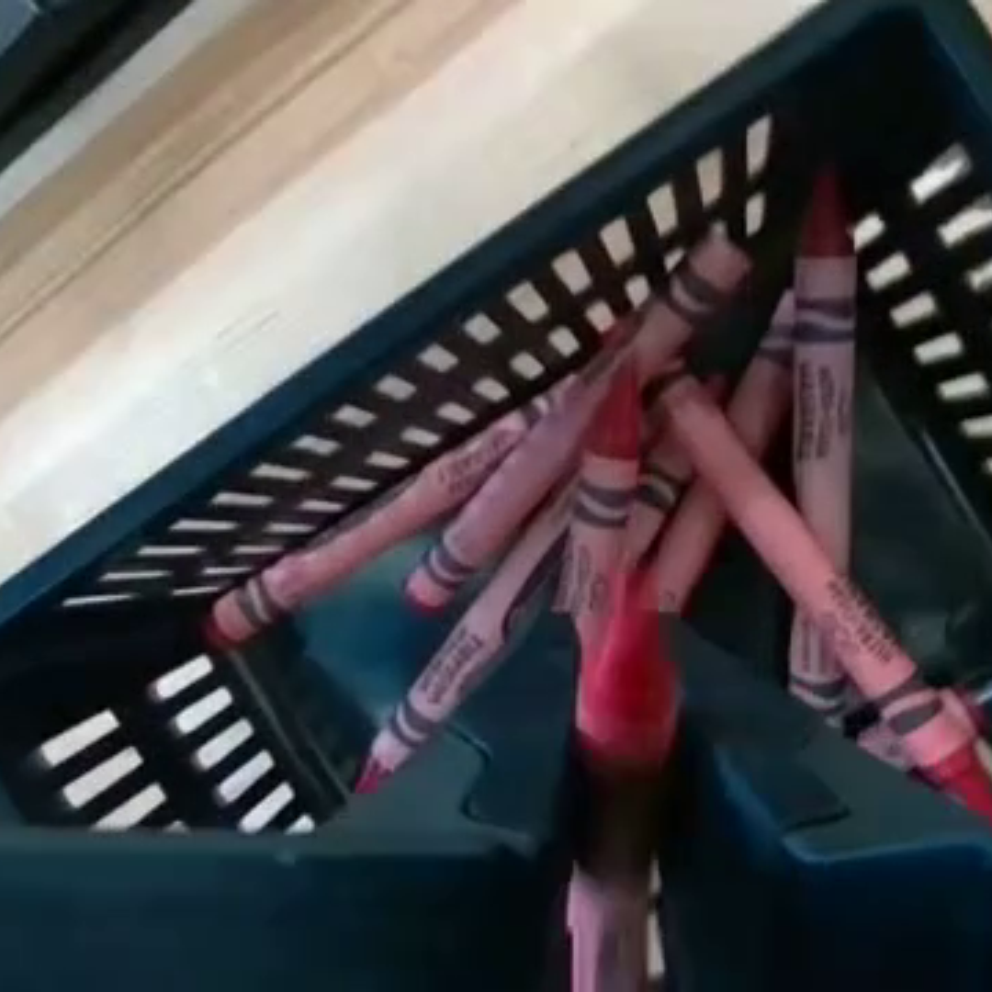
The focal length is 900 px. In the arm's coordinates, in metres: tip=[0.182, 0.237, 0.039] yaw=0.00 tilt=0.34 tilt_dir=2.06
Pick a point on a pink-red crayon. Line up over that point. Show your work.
Pink-red crayon: pixel (615, 726)
Going straight down, the gripper lands at: (637, 597)
Offset right in the image ≈ 0.003 m
Offset up in the image ≈ 0.000 m
Image right, in the arm's axes = (cos(yaw), sin(yaw)) = (cos(0.00), sin(0.00)) = (1.000, 0.000)
Image up, in the arm's axes = (-sin(yaw), cos(yaw)) = (0.000, 1.000)
Move = offset right * image right + offset up * image up = 0.003 * (1.000, 0.000) + 0.000 * (0.000, 1.000) = (0.003, 0.000) m
Goal = tip + move = (0.182, 0.237) + (0.003, 0.000) = (0.185, 0.237) m
Length of the move = sqrt(0.003^2 + 0.000^2) = 0.003 m
Already lined up (within 0.02 m)? 0.003 < 0.02, so yes
